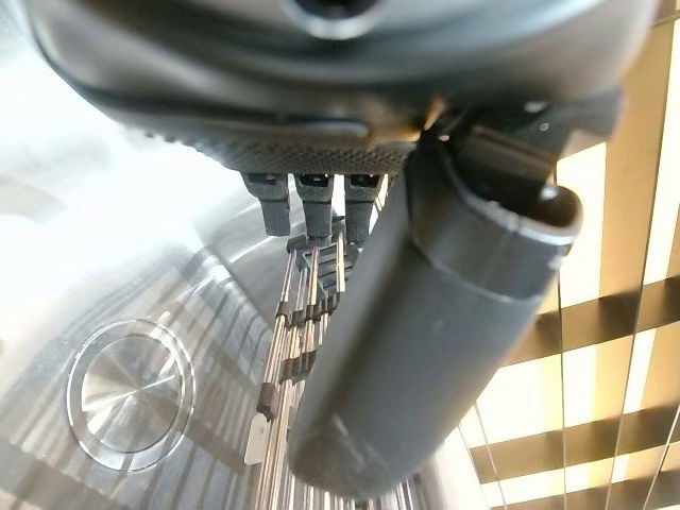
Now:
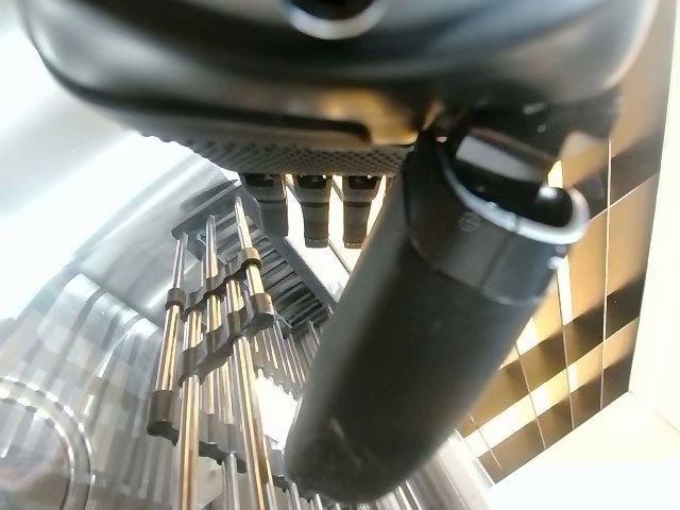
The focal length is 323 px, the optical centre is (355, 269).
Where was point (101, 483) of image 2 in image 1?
[195, 415]
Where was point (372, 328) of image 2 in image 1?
on the gripper
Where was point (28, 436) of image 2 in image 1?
[162, 368]
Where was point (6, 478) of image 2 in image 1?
[144, 395]
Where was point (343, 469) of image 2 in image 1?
on the gripper
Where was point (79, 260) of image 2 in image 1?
[217, 238]
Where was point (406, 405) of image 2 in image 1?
on the gripper
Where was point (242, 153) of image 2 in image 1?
on the gripper
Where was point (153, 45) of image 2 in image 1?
on the gripper
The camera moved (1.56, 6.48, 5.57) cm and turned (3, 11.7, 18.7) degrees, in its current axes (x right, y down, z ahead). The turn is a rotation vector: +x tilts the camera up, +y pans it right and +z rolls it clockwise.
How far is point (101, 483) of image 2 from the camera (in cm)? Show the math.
In image 1: (195, 415)
Lens distortion: small
Corrected for the turn = (195, 415) rotated by (-3, -11.7, -18.7) degrees = (167, 517)
Shift in x = 167 − 101 = 66 px
Pixels from centre = 167 − 355 = -188 px
Depth = (focal length × move right − pixels from centre × move ahead) / shift = (323 × 1.56 − (-188) × 5.57) / 66 = (503.88 − (-1047.16)) / 66 = 1551.04 / 66 = 23.5 cm
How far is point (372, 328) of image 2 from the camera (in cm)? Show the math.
In image 1: it moves with the camera, so can't triangulate
Estimated depth ≈ 6.2 cm
